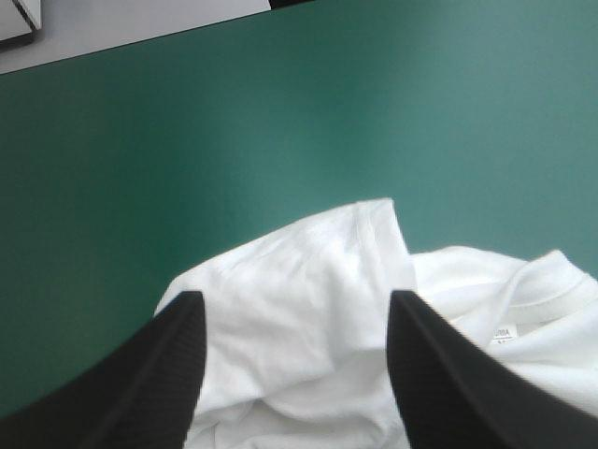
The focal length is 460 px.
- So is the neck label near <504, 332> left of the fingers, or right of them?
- right
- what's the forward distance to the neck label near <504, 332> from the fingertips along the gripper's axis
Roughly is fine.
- roughly 4 inches
